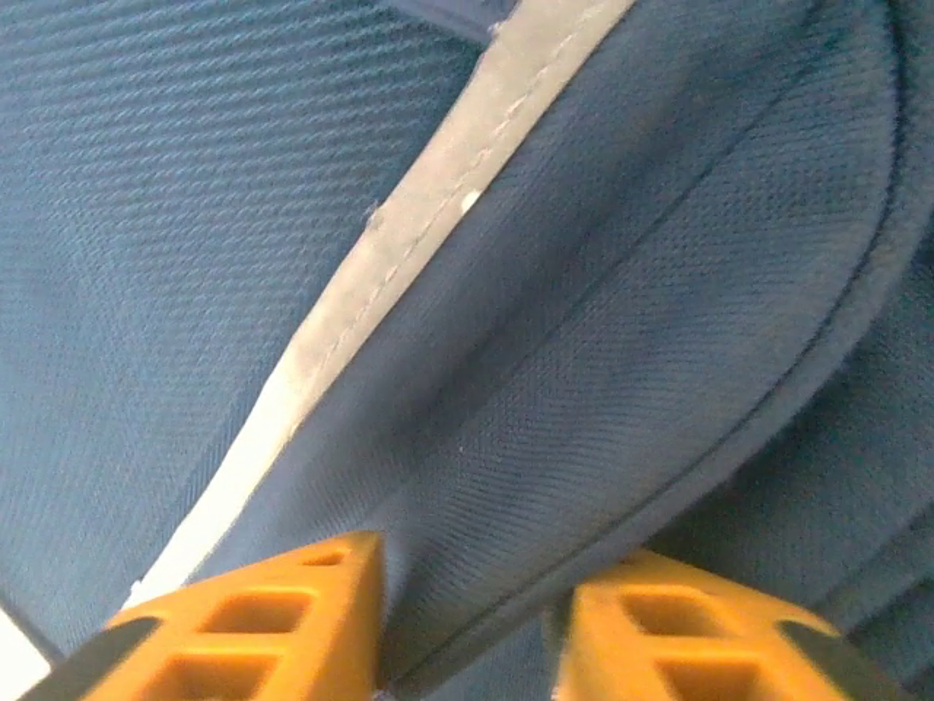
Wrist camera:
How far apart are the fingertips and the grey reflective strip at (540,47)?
About 76 mm from the grey reflective strip at (540,47).

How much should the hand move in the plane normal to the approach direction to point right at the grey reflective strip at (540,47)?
The alignment correction needed for the grey reflective strip at (540,47) in the tool frame is 9 mm right and 74 mm up.

